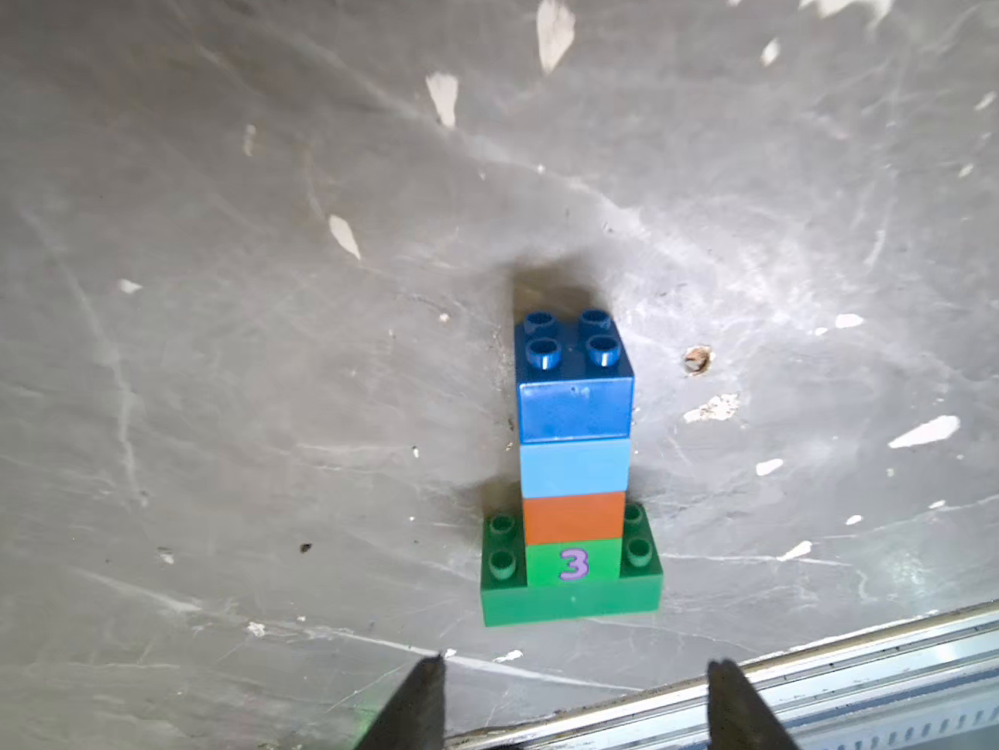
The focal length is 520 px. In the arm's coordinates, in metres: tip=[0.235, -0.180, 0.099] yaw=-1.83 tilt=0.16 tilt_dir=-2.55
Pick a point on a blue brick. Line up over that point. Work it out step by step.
Blue brick: at (576, 395)
Spot straight below the gripper: (541, 458)
Offset right in the picture: about 0.010 m
Offset up in the picture: about 0.019 m
Picture right, in the arm's axes = (cos(yaw), sin(yaw)) = (cos(-1.83), sin(-1.83)) = (-0.256, -0.967)
Picture up, in the arm's axes = (-sin(yaw), cos(yaw)) = (0.967, -0.256)
Move = offset right * picture right + offset up * picture up = 0.010 * (-0.256, -0.967) + 0.019 * (0.967, -0.256) = (0.016, -0.015) m
New position = tip + move = (0.235, -0.180) + (0.016, -0.015) = (0.251, -0.195) m
Length of the move = sqrt(0.016^2 + (-0.015)^2) = 0.022 m
Lined up already (within 0.02 m)? 0.022 >= 0.02, so no
